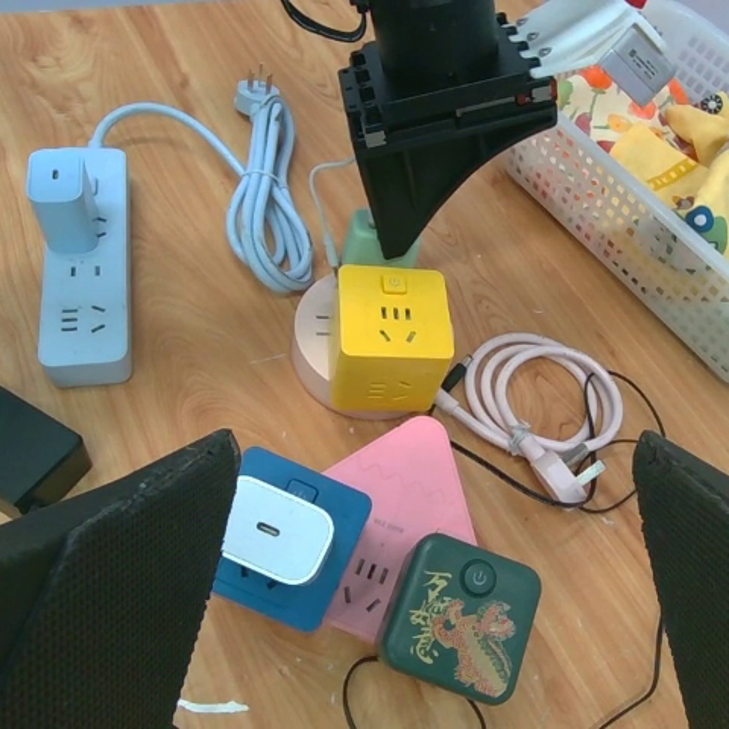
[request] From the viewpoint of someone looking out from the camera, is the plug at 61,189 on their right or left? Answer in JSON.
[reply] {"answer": "left"}
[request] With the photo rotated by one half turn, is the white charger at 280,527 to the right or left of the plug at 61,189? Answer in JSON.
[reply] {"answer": "left"}
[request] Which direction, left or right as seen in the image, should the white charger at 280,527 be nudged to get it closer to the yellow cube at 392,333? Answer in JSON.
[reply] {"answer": "right"}
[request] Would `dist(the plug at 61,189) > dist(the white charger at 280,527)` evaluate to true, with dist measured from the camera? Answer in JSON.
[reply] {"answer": "yes"}
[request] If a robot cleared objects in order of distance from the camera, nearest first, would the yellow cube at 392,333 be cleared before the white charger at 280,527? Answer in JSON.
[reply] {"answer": "no"}
